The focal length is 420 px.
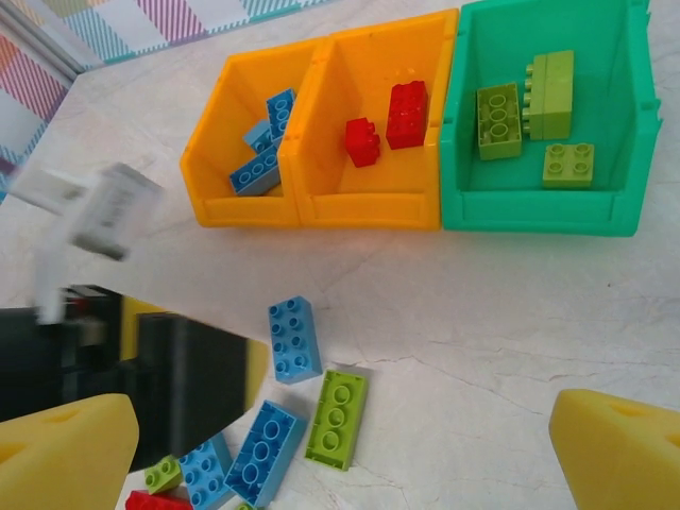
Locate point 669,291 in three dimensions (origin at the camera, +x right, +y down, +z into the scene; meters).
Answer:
(0.211, 0.022, 0.261)

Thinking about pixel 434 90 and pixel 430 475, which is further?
pixel 434 90

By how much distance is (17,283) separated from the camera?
55.4cm

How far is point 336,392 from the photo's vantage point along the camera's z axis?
30.7 cm

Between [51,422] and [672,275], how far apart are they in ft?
1.076

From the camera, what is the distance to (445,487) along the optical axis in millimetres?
262

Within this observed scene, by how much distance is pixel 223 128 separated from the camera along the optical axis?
42.9 centimetres

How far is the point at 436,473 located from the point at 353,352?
0.101 meters

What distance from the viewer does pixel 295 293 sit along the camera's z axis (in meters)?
0.371

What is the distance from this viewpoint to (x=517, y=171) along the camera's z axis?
0.335 m

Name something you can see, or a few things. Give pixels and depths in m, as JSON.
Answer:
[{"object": "containers", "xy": [367, 208], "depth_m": 0.332}]

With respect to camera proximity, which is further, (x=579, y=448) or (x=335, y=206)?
(x=335, y=206)

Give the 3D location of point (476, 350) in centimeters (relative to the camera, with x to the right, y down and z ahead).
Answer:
(9.9, 6.5, 29.1)

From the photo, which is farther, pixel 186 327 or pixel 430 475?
pixel 430 475

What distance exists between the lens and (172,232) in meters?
0.473

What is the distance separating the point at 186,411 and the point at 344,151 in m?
0.294

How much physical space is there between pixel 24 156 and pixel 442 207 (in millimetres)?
810

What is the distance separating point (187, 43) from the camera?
681 millimetres
